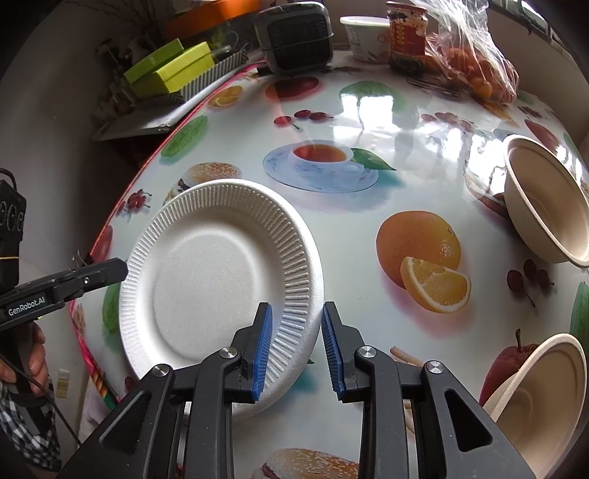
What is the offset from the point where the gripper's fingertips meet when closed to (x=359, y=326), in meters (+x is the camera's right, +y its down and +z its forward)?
(0.039, 0.010, 0.002)

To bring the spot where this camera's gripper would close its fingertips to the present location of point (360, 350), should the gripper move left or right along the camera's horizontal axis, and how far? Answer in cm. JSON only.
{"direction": "right", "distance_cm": 2.4}

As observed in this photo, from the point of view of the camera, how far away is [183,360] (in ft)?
0.45

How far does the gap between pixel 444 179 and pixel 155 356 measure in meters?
0.28

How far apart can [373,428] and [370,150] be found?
0.21 metres

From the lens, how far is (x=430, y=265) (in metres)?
0.14

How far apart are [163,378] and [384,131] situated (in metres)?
0.26

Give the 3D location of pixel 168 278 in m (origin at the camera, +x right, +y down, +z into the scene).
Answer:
(-0.101, 0.023, 0.162)

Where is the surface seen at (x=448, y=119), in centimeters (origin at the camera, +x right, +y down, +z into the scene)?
(18.6, -15.8, 19.2)

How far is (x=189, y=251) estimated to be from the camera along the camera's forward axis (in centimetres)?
16.5

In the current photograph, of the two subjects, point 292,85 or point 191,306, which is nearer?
point 191,306

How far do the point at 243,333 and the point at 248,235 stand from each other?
0.08m

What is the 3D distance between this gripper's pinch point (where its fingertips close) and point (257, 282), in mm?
32

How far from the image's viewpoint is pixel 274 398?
10.4 cm

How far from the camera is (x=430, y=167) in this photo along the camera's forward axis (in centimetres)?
16.7

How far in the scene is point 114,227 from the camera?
23.9cm

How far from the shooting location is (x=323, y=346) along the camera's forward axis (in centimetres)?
13.1

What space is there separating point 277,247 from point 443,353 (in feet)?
0.42

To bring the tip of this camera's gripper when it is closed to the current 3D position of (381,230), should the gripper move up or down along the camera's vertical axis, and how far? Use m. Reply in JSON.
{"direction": "up", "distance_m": 0.051}

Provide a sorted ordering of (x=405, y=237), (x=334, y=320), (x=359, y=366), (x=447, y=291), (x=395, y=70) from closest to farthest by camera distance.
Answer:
(x=359, y=366) → (x=334, y=320) → (x=447, y=291) → (x=405, y=237) → (x=395, y=70)

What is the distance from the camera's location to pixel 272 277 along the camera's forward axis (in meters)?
0.14

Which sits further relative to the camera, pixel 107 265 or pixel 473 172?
pixel 473 172

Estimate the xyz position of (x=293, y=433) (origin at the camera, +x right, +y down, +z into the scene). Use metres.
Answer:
(0.000, 0.115, 0.109)

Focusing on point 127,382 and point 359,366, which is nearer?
point 359,366

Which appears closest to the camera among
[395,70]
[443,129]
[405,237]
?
[405,237]

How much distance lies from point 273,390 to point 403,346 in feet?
0.27

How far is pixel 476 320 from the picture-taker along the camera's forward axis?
11.1 cm
